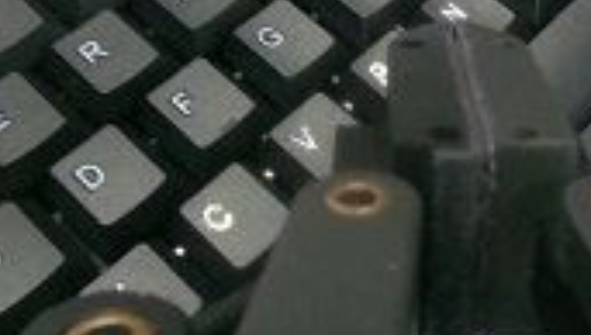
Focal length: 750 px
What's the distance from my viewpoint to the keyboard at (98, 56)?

5.2 inches

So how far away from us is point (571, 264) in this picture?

2.9 inches

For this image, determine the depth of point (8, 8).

5.4 inches

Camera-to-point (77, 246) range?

4.6 inches

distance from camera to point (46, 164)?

5.0 inches

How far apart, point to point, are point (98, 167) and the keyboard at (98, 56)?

0.8 inches

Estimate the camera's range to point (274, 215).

4.6 inches

